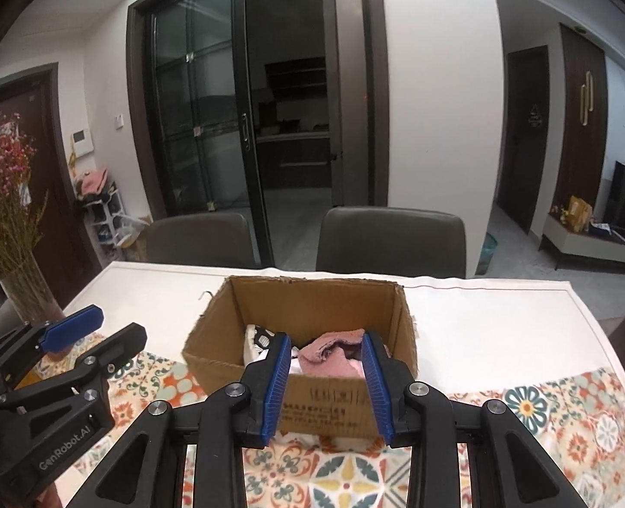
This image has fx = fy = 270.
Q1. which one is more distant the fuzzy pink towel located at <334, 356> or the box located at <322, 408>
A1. fuzzy pink towel

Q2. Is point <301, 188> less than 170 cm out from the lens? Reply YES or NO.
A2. NO

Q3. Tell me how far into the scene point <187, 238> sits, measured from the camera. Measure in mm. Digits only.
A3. 705

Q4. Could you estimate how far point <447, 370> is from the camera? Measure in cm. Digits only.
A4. 34.9

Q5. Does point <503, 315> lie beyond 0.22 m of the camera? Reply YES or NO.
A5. YES

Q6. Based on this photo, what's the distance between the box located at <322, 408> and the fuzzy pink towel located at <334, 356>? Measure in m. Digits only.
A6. 0.063

